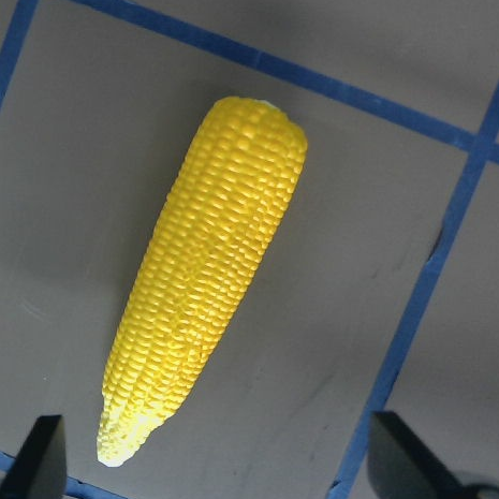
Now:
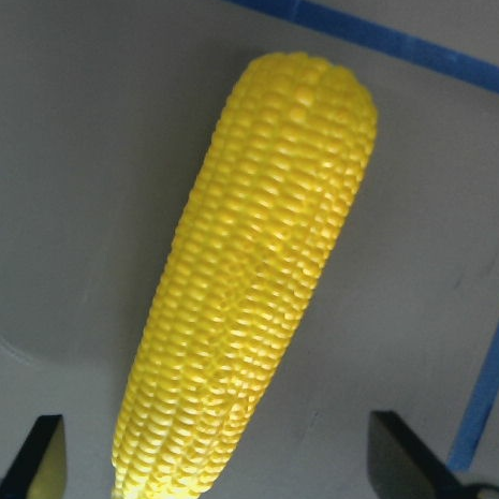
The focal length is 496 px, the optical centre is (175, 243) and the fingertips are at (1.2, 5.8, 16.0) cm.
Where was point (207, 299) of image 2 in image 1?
[173, 272]
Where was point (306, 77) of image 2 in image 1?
[250, 117]
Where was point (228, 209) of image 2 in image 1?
[191, 208]
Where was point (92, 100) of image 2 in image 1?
[100, 121]
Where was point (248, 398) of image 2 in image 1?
[202, 346]
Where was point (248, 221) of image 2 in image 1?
[205, 218]
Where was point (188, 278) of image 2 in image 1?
[161, 257]
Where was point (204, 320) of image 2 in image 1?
[171, 287]
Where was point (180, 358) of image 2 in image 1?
[153, 314]
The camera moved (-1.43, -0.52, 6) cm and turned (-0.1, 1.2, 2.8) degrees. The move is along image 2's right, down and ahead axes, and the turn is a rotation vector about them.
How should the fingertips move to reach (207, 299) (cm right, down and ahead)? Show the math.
Match in image 1: (173, 272)
Lens distortion: small
With the camera's turn undone = (173, 272) rotated by (0.1, -1.2, -2.8) degrees = (164, 271)
Shift in x = 164 − 207 = -43 px
Pixels from centre = 164 − 175 = -11 px
Depth = (focal length × move right − pixels from centre × move ahead) / shift = (496 × (-1.43) − (-11) × 6) / (-43) = (-709.28 − (-66)) / (-43) = -643.28 / (-43) = 15.0 cm
Right of the camera = (x − centre x) × depth / focal length = (207 − 175) × 15.0 / 496 = 1.0 cm
Down from the camera = (y − centre y) × depth / focal length = (299 − 243) × 15.0 / 496 = 1.7 cm
Offset = (right, down, depth) − fingertips = (1.0, 1.7, 15.0) − (1.2, 5.8, 16.0) = (-0.2, -4.1, -1.0) cm
Between the fingers? no
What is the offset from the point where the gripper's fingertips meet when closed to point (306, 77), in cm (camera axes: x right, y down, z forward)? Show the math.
Match in image 1: (250, 117)
Lens distortion: small
With the camera's turn undone = (250, 117) rotated by (0.1, -1.2, -2.8) degrees = (233, 113)
Shift in x = 233 − 306 = -73 px
Pixels from centre = 233 − 175 = 58 px
Depth = (focal length × move right − pixels from centre × move ahead) / shift = (496 × (-1.43) − 58 × 6) / (-73) = (-709.28 − 348) / (-73) = -1057.28 / (-73) = 14.5 cm
Right of the camera = (x − centre x) × depth / focal length = (306 − 175) × 14.5 / 496 = 3.8 cm
Down from the camera = (y − centre y) × depth / focal length = (77 − 243) × 14.5 / 496 = -4.9 cm
Offset = (right, down, depth) − fingertips = (3.8, -4.9, 14.5) − (1.2, 5.8, 16.0) = (2.6, -10.7, -1.5) cm
Between the fingers? no
